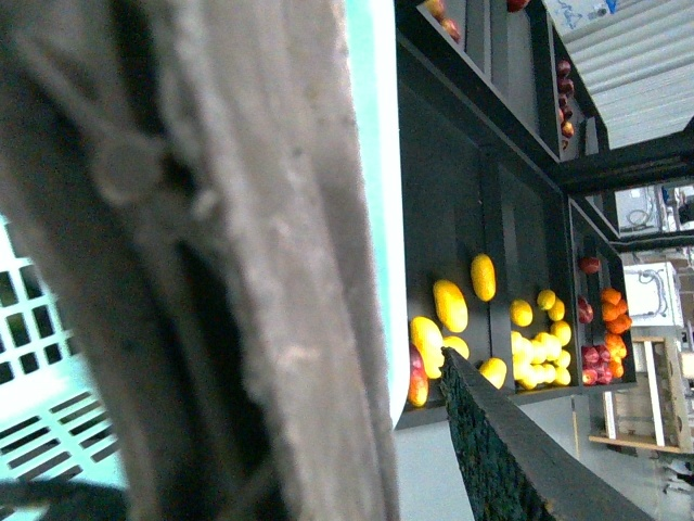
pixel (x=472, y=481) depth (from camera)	3.2 inches.
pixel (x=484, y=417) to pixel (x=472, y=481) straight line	0.6 inches.
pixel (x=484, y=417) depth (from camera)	3.0 inches.
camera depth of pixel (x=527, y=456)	2.6 inches.
